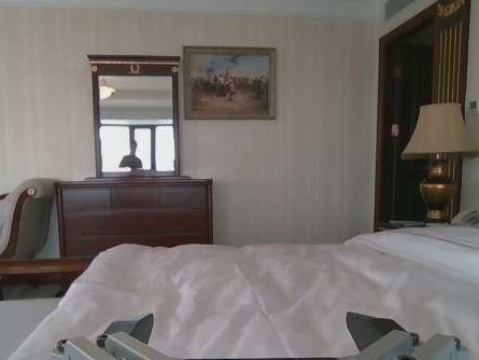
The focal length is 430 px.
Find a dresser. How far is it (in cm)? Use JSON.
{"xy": [108, 212], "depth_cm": 318.1}
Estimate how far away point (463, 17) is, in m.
2.69
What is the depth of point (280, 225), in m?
3.89
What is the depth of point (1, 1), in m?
3.35
